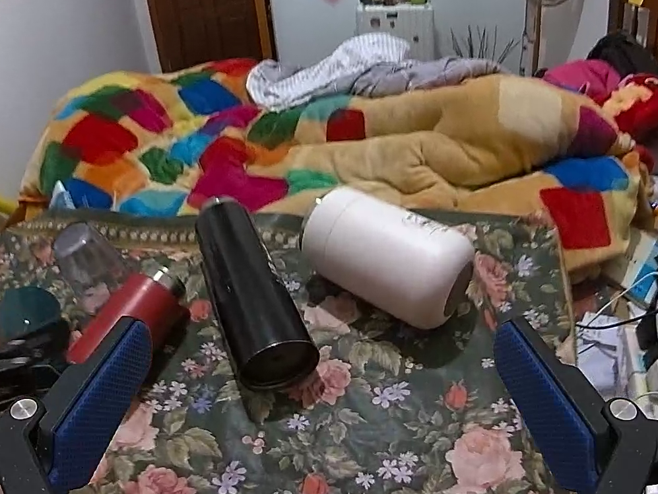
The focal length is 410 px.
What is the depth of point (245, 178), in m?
0.708
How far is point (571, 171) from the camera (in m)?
0.585
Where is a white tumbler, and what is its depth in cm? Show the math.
Position in the image: (389, 257)
Endpoints: (366, 302), (403, 208)
Size in the image = √((403 − 366)² + (302 − 208)²) = 101 px
Actual size ≈ 8.0 cm
Distance = focal length × actual size ÷ size in the image = 410 × 8.0 ÷ 101 = 32.5 cm
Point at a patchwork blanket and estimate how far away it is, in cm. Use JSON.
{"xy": [332, 148], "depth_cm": 74.3}
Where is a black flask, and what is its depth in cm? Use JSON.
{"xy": [253, 292], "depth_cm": 30.1}
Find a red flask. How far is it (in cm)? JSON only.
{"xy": [131, 307], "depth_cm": 31.0}
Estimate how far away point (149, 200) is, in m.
0.678
